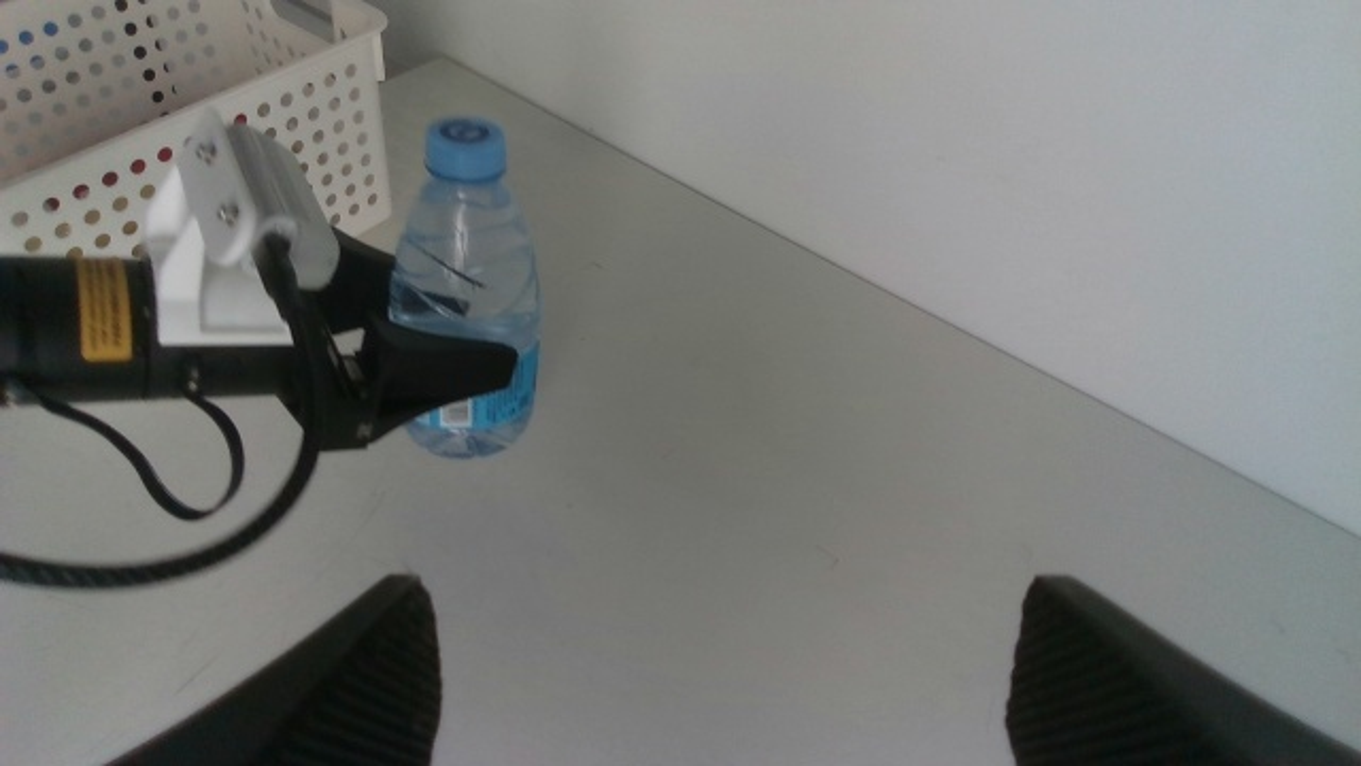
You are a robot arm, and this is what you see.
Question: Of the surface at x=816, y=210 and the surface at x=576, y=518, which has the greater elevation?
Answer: The surface at x=816, y=210 is higher.

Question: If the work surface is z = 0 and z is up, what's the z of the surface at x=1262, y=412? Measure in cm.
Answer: Its height is 5.1 cm.

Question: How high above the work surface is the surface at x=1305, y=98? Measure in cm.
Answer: Its height is 22.2 cm.

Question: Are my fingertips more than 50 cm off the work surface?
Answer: no

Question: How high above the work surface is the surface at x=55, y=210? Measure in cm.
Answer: It's 13.4 cm up.

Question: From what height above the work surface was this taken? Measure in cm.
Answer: It's 42.1 cm up.

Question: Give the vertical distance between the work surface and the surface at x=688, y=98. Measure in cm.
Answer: It's 9.0 cm up.

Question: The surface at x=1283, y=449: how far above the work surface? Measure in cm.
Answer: It's 3.4 cm up.

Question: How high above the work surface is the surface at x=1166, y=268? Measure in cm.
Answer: Its height is 11.3 cm.

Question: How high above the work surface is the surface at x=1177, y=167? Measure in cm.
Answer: It's 16.9 cm up.

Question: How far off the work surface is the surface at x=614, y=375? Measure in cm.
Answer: It's 0.0 cm up.

